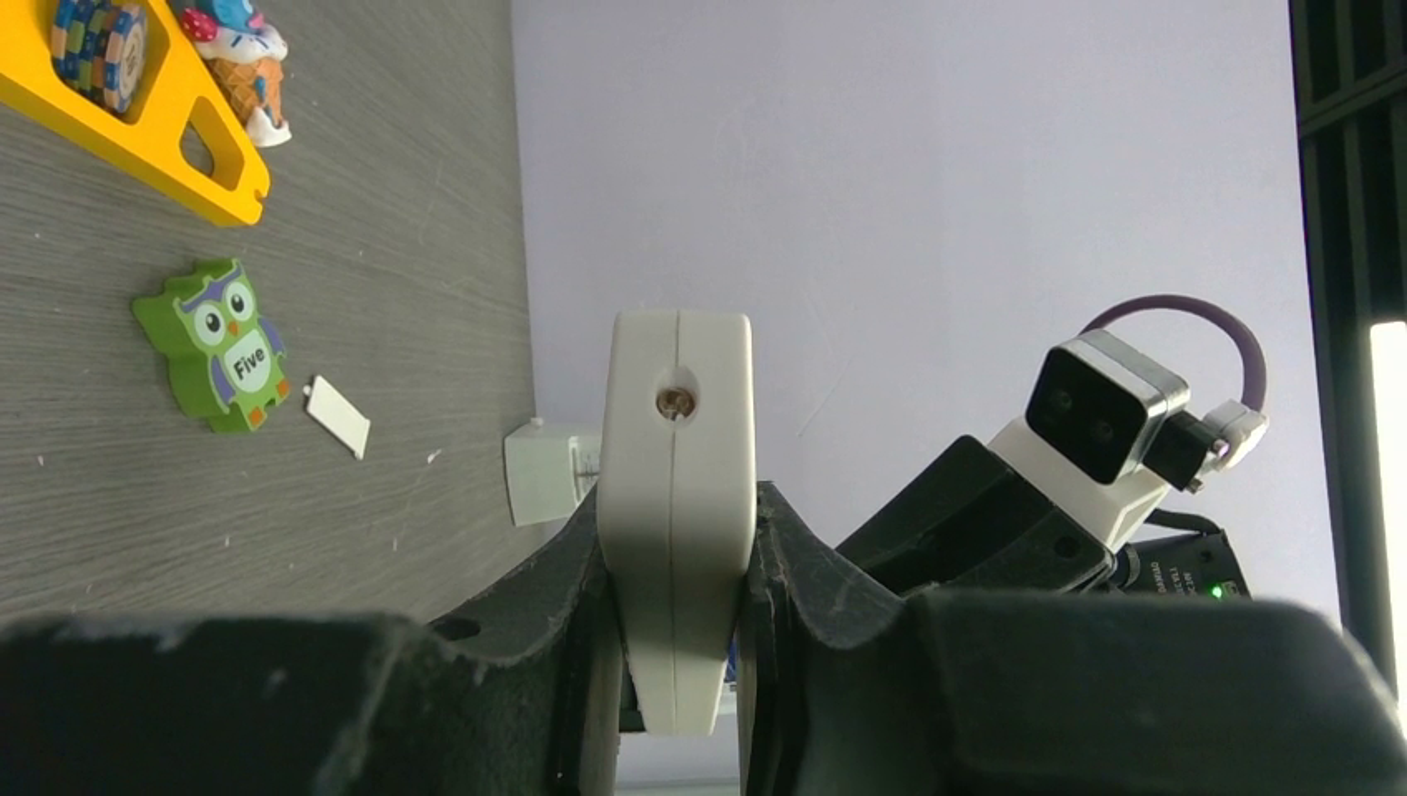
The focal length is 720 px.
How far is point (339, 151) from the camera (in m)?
0.45
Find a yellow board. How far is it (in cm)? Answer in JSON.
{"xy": [178, 100], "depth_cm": 29.6}
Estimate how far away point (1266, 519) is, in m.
0.83
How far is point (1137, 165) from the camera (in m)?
0.84
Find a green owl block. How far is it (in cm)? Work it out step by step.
Pixel: (213, 335)
Edge pixels: (181, 276), (256, 426)
Size in the image = √((256 - 181)² + (426 - 276)²) = 168 px
Actual size ≈ 7.1 cm
Depth = focal length × actual size / size in the image = 720 × 7.1 / 168 = 30.4 cm
